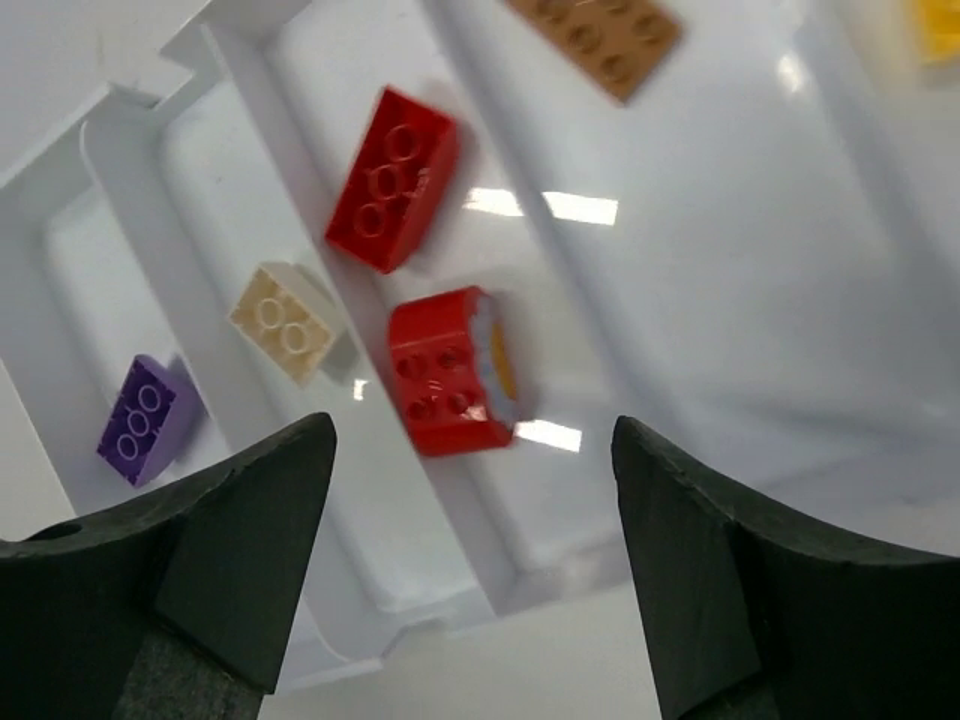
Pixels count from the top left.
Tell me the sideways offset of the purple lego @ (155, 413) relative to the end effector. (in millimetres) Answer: left by 162mm
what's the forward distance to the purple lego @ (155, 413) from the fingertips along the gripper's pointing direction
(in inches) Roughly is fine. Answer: approx. 3in
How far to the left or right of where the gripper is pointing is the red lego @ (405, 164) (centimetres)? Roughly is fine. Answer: left by 3cm
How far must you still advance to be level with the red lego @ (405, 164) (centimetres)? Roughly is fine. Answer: approx. 11cm
